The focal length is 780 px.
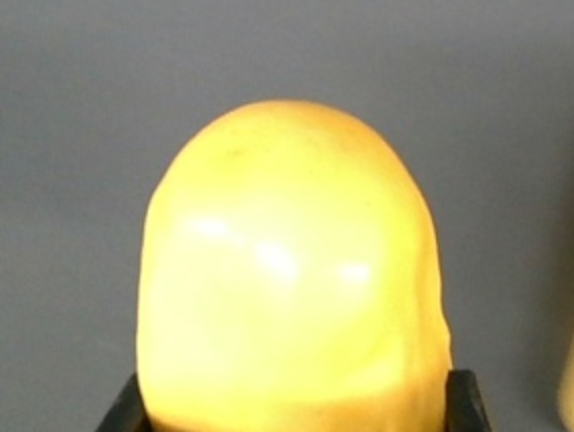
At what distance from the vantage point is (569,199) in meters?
0.364

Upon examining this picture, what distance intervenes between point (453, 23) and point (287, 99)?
8.7 cm

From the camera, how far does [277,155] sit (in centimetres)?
13.8

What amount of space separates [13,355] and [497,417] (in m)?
0.273

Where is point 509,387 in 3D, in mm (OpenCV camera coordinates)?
(119, 91, 412)

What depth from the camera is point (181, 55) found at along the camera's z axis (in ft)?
1.218

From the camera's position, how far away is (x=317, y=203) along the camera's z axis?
0.437 ft

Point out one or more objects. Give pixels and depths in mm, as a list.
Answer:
- potato (293, 333): 134 mm

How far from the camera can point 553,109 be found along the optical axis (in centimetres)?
34.9

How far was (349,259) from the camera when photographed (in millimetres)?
132

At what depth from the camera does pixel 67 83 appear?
0.388 m

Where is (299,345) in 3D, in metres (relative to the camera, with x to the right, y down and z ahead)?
(0.002, 0.022, 0.135)

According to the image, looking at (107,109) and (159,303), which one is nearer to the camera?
(159,303)

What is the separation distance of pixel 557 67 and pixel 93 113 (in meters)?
0.225

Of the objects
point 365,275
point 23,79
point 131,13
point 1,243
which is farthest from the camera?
point 1,243

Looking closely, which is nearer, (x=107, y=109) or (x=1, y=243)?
(x=107, y=109)

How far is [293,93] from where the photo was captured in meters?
0.371

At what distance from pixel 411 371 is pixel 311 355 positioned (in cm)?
1.9
